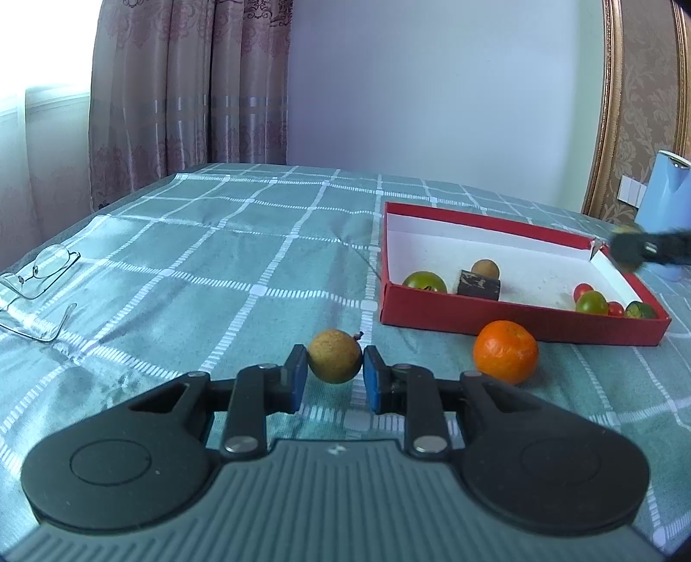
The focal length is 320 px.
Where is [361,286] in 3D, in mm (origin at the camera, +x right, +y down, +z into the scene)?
(20, 9, 264)

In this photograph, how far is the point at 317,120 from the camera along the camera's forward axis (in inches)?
46.82

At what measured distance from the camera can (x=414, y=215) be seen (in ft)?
1.194

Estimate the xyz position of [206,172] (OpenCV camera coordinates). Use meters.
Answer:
(-0.263, -0.206, 0.591)

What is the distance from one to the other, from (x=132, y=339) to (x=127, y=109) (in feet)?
2.607

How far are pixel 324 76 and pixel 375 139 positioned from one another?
0.332 metres

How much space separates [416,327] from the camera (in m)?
0.216

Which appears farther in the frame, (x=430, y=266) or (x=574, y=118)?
(x=574, y=118)

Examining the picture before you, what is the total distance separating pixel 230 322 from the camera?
21.1cm

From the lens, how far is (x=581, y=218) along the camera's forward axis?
0.587 meters

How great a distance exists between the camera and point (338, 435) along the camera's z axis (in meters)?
0.143

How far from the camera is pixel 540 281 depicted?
11.57 inches

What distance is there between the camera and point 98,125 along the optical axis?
1.745 ft

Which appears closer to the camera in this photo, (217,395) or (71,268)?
(217,395)

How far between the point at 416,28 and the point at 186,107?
83.4cm

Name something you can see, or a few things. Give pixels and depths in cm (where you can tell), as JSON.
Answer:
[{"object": "red box", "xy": [509, 317], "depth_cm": 19.9}, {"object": "orange", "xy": [505, 357], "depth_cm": 16.5}, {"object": "dark cucumber chunk", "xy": [479, 283], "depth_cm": 21.7}, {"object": "light blue jug", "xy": [663, 207]}, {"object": "green tomato", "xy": [426, 281], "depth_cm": 22.0}, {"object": "small round brown fruit", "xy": [334, 356], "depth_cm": 14.2}]

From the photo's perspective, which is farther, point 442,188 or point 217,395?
point 442,188

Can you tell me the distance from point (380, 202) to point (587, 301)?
1.043 feet
